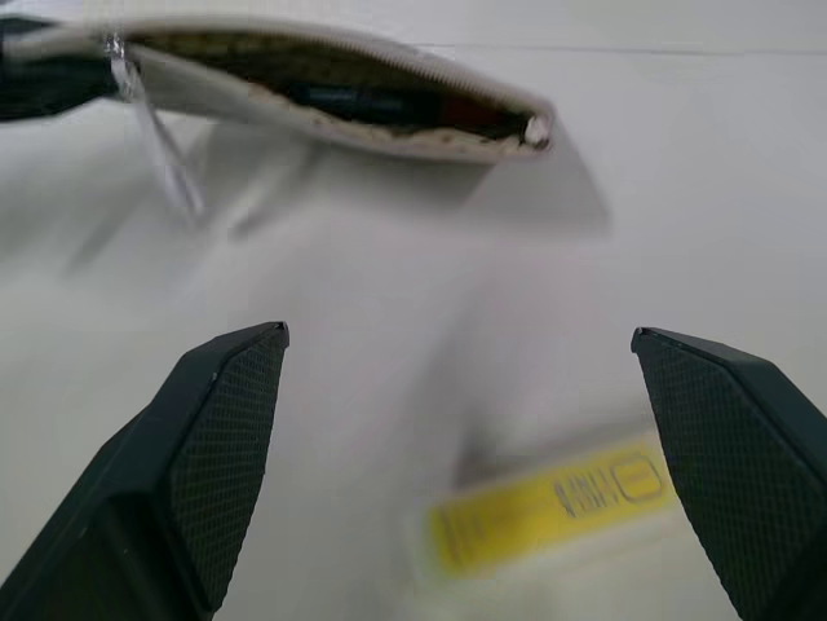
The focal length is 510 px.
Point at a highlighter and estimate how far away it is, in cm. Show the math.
Pixel: (549, 509)
Edge pixels: (535, 472), (560, 541)
Size in the image = √((560 − 535)² + (541 − 472)²) = 73 px
True size ≈ 1.9 cm
Distance from the camera = focal length × true size ÷ size in the image = 510 × 1.9 ÷ 73 = 13.3 cm
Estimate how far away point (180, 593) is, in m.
0.06
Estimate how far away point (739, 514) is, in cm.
6.9
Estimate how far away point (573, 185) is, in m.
0.22
